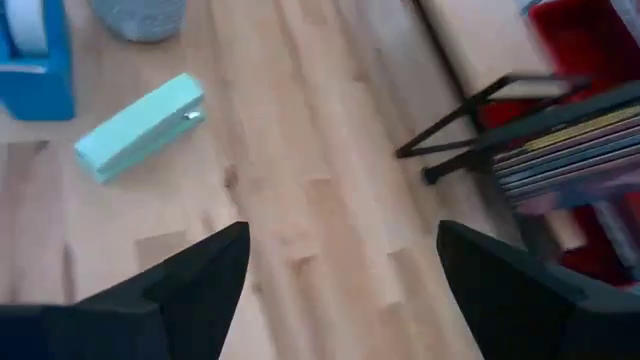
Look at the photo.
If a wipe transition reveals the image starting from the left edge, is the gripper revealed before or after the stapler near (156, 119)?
after
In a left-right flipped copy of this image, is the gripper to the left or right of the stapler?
left
